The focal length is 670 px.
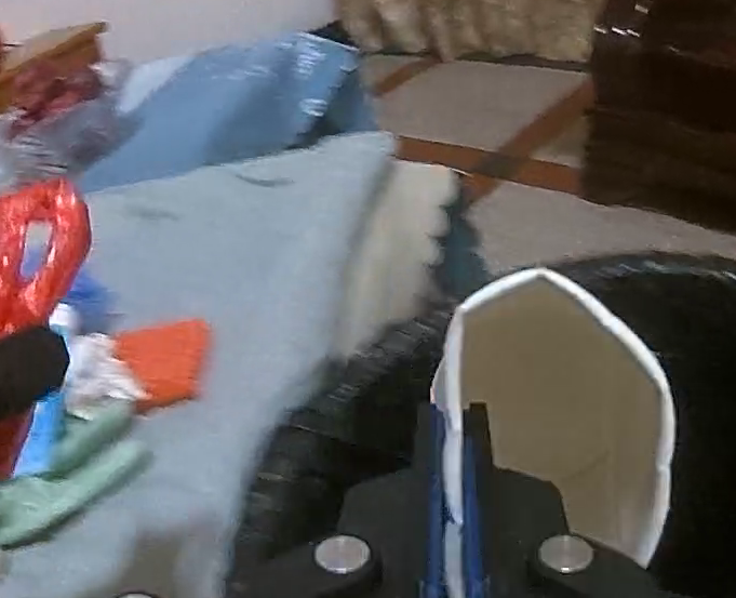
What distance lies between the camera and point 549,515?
0.295ft

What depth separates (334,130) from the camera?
110.3 centimetres

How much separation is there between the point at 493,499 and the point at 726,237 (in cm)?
124.4

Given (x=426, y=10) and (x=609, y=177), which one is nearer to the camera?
(x=609, y=177)

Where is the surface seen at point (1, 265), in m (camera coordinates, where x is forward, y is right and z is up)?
(0.152, -0.095, 0.007)

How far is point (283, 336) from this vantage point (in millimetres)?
366

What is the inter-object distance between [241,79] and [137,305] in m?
0.551

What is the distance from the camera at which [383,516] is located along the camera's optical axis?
94 mm

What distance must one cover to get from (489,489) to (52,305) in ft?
0.388

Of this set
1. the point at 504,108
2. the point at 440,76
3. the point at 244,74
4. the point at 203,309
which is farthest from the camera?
the point at 440,76

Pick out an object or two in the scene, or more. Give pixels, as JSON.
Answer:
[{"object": "cup", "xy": [556, 409]}]

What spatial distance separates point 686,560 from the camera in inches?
15.00

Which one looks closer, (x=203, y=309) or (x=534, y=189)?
(x=203, y=309)

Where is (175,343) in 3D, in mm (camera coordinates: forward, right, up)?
(403, -121, -28)

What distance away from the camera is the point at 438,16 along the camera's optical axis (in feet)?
7.496

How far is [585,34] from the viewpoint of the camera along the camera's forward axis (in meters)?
1.964

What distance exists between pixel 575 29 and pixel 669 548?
6.445ft

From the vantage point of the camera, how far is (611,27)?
113.2 cm
